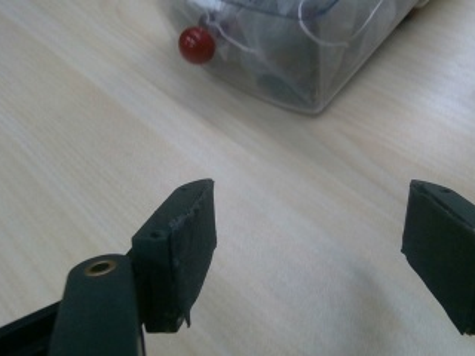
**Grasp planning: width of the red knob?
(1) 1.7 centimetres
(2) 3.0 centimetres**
(1)

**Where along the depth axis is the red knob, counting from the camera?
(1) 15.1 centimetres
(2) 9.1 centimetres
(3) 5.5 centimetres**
(1)

